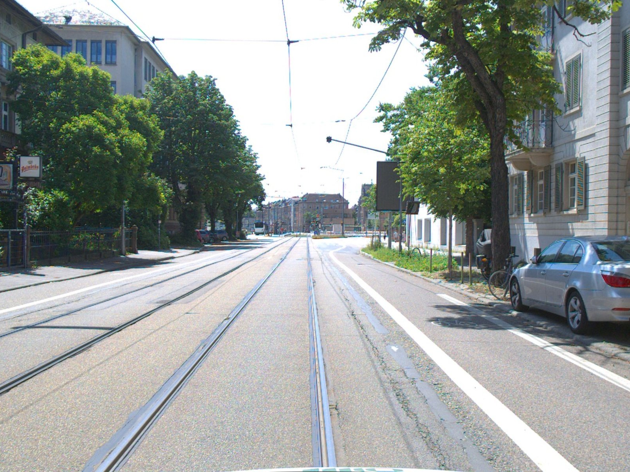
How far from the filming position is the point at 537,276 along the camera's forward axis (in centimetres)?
1160

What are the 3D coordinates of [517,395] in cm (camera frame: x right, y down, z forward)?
(197, 148, 619)

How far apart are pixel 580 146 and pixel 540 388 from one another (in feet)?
54.3

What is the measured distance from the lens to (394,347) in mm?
8456

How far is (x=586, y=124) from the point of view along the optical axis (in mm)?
20797

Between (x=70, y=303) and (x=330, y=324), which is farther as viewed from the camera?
(x=70, y=303)

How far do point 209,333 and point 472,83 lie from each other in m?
9.93

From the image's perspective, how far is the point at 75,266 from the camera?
90.0ft

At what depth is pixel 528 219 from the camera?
26.1 meters

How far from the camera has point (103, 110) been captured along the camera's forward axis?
106 feet

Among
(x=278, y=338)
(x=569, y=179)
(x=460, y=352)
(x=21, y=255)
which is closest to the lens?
(x=460, y=352)

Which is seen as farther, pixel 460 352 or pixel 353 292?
pixel 353 292

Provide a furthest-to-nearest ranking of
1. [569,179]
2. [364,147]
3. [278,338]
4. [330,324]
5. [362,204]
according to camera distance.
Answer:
[362,204] > [364,147] > [569,179] > [330,324] > [278,338]

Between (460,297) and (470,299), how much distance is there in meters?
0.56

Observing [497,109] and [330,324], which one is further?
[497,109]

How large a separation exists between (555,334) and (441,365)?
3.54 metres

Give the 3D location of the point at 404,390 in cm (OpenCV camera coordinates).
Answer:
(88, 144, 622)

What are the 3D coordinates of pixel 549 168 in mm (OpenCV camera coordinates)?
(8783, -2415, 23792)

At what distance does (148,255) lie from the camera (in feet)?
130

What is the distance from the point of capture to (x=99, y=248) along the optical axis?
33600mm

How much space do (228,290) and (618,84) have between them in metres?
13.0

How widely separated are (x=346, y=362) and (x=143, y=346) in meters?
2.78

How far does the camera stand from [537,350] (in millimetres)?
8698
